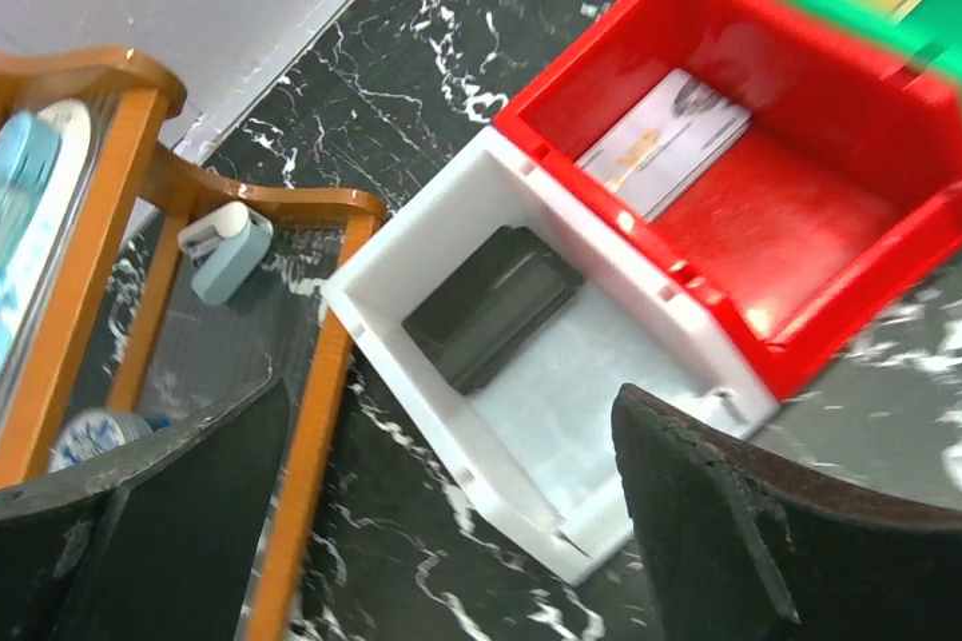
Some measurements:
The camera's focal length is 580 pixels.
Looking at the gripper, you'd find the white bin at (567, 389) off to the right in this shot.
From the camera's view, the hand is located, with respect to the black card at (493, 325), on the left.
